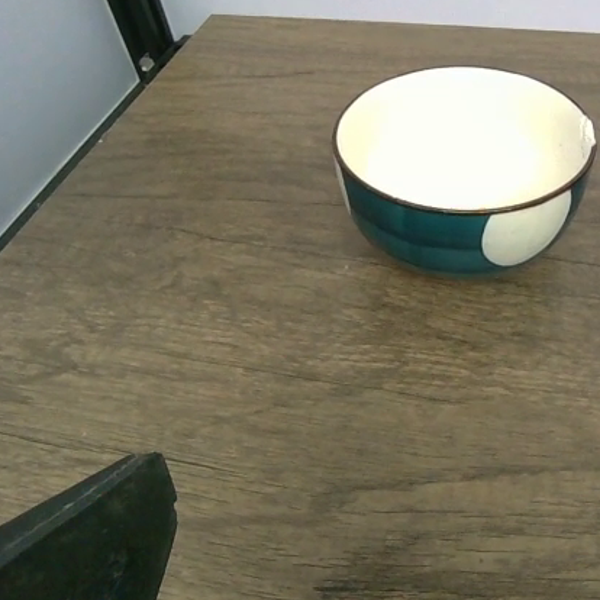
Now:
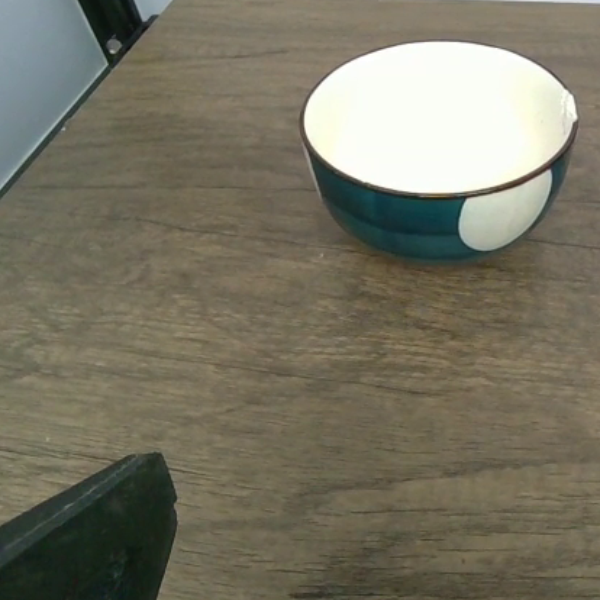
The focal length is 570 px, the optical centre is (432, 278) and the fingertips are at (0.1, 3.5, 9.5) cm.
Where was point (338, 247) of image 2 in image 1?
[363, 260]
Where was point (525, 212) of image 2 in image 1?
[544, 230]
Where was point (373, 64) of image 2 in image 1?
[402, 88]
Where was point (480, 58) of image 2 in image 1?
[502, 84]
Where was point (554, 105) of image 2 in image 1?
[573, 129]
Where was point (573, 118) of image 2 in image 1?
[591, 142]
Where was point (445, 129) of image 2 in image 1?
[467, 150]
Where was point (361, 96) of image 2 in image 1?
[390, 117]
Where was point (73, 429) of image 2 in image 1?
[108, 425]
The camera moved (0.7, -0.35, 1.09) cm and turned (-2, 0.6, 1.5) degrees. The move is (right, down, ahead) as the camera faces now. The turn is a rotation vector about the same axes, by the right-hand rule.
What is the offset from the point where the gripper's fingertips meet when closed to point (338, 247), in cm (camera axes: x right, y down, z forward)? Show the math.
In image 1: (363, 260)
Lens distortion: small
Without the rotation = (363, 260) rotated by (2, -0.6, -1.5) degrees = (356, 242)
Parallax in x = 356 - 338 = 18 px
Pixels from centre = 356 - 432 = -76 px
Depth = (focal length * move right - pixels from centre * move ahead) / parallax = (570 * 0.7 - (-76) * 1.09) / 18 = (399 - (-82.84)) / 18 = 481.84 / 18 = 26.8 cm
Right of the camera = (x - centre x) * depth / focal length = (338 - 432) * 26.8 / 570 = -4.4 cm
Down from the camera = (y - centre y) * depth / focal length = (247 - 278) * 26.8 / 570 = -1.5 cm
Offset = (right, down, depth) - fingertips = (-4.4, -1.5, 26.8) - (0.1, 3.5, 9.5) = (-4.5, -5.0, 17.3) cm
Would the fingertips close on that exact spot? no
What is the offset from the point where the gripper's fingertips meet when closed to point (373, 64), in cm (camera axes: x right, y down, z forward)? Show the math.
In image 1: (402, 88)
Lens distortion: small
Without the rotation = (402, 88) rotated by (2, -0.6, -1.5) degrees = (390, 66)
Parallax in x = 390 - 373 = 17 px
Pixels from centre = 390 - 432 = -42 px
Depth = (focal length * move right - pixels from centre * move ahead) / parallax = (570 * 0.7 - (-42) * 1.09) / 17 = (399 - (-45.78)) / 17 = 444.78 / 17 = 26.2 cm
Right of the camera = (x - centre x) * depth / focal length = (373 - 432) * 26.2 / 570 = -2.7 cm
Down from the camera = (y - centre y) * depth / focal length = (64 - 278) * 26.2 / 570 = -9.8 cm
Offset = (right, down, depth) - fingertips = (-2.7, -9.8, 26.2) - (0.1, 3.5, 9.5) = (-2.8, -13.3, 16.7) cm
Would the fingertips close on that exact spot? no
